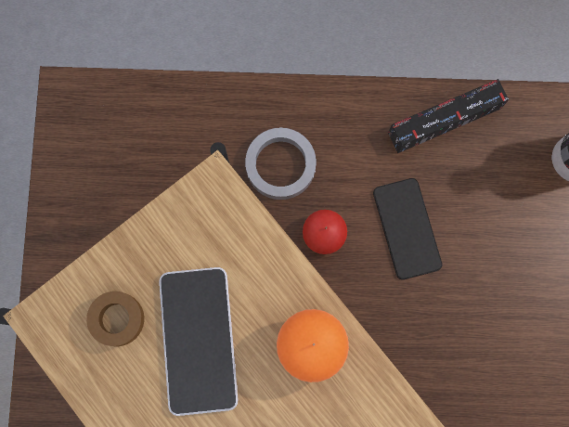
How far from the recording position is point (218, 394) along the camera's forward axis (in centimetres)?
86.6

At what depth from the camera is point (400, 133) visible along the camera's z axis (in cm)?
122.0

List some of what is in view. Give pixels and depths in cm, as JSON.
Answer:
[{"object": "box", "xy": [447, 116], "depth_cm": 122.4}, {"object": "phone", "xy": [407, 228], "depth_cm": 123.3}]

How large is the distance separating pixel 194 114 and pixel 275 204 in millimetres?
189

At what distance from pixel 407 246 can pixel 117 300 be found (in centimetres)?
50.8

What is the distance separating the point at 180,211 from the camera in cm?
90.9

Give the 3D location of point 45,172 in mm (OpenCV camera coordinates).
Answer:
(-363, -63, 1257)

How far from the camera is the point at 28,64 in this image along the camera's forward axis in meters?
2.100

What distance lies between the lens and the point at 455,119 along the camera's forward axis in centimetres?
122.4

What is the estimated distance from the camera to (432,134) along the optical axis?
123.1 centimetres

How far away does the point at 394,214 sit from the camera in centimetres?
123.7

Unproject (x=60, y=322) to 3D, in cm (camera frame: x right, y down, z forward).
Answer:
(-24.0, 11.7, 88.7)

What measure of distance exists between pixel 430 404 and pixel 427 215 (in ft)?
0.907

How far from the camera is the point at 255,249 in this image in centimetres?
90.2
